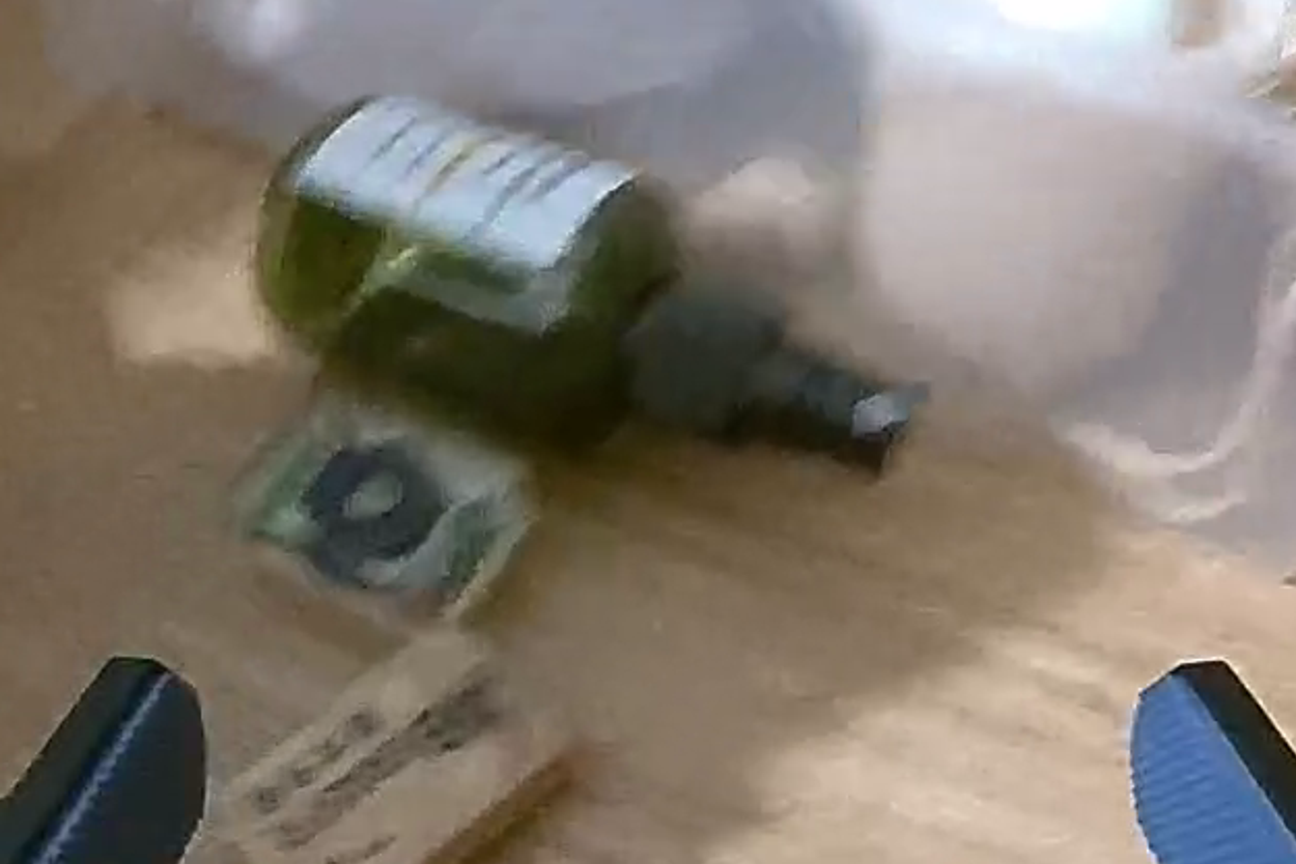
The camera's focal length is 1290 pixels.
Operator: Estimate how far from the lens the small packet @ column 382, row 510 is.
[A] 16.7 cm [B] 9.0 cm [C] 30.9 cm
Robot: A
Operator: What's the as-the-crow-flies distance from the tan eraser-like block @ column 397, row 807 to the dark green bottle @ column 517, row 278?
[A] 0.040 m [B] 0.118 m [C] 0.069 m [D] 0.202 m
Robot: C
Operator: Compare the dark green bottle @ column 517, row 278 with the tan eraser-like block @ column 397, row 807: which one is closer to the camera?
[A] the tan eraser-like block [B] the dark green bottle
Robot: A
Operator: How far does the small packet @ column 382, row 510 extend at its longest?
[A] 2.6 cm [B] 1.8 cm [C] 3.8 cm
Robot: C
